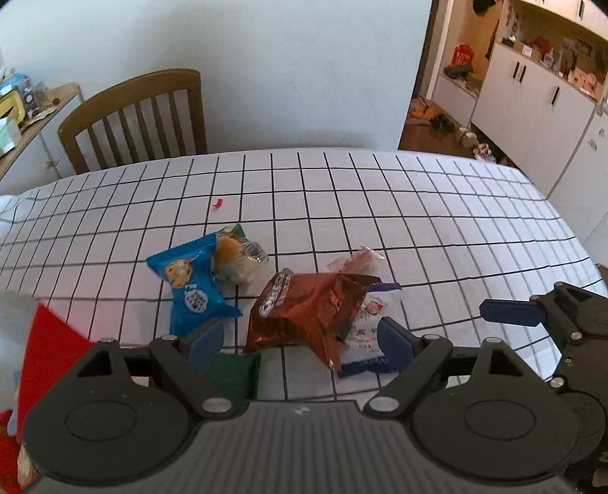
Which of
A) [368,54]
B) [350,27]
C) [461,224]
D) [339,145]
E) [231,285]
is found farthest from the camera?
[339,145]

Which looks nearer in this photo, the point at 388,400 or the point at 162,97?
the point at 388,400

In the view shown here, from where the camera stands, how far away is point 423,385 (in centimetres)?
6.5

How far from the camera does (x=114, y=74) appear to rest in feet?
2.255

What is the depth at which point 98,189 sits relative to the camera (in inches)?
13.25

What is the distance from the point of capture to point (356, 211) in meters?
0.331

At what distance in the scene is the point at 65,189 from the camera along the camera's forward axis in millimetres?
338

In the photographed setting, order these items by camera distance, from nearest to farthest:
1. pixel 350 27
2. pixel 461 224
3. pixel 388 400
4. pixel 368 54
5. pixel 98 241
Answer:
pixel 388 400 → pixel 98 241 → pixel 461 224 → pixel 350 27 → pixel 368 54

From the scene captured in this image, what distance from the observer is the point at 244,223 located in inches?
12.14

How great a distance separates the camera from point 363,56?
2.779 ft

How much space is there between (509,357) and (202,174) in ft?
1.240

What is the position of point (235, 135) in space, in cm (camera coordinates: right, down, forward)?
(-26.4, -43.0, 101.9)

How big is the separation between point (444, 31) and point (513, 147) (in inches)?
51.75

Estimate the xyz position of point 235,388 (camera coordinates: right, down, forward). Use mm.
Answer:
(-51, 105, 190)

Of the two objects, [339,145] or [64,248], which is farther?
[339,145]

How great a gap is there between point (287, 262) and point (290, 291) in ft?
0.271

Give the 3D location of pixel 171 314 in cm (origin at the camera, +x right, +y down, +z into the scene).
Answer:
(-11.2, 5.6, 21.7)

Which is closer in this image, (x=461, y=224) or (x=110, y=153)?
(x=461, y=224)

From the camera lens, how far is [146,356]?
8.1 centimetres

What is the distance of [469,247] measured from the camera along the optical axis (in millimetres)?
308

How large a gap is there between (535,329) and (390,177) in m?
0.279

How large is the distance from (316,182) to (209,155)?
165mm

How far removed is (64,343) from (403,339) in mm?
206
